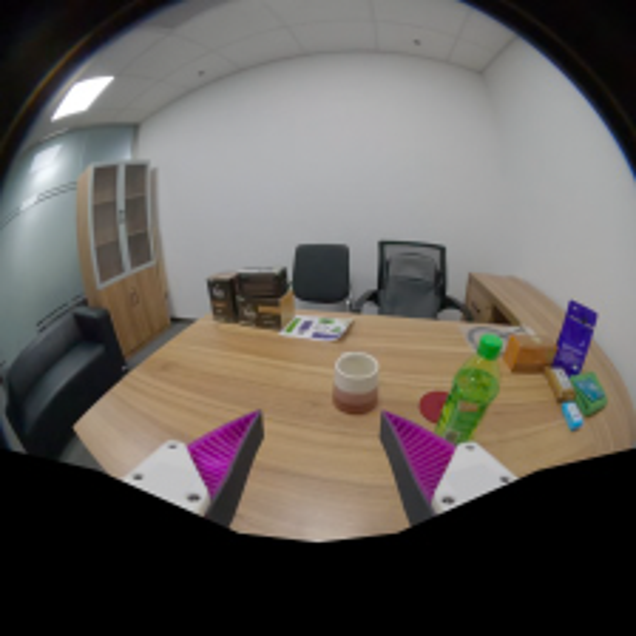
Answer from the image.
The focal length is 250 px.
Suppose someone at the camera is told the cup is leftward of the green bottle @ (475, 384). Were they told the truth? Yes.
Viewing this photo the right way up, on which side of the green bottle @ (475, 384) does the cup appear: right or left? Left.
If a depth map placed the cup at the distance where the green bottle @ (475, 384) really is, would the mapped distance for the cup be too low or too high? Too low.
